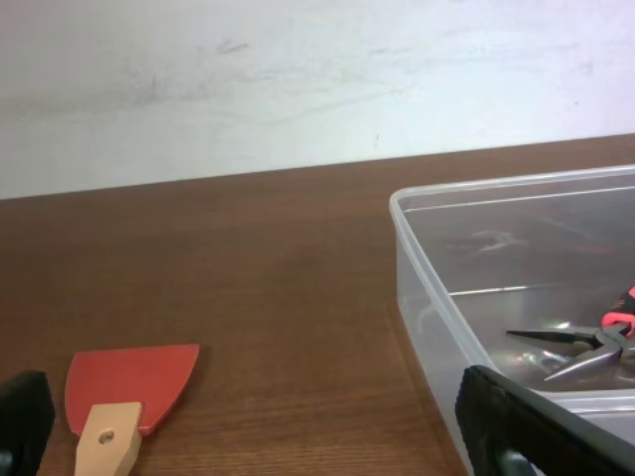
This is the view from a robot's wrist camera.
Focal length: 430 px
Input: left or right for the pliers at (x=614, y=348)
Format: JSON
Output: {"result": "right"}
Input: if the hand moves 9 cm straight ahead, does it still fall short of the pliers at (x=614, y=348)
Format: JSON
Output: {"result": true}
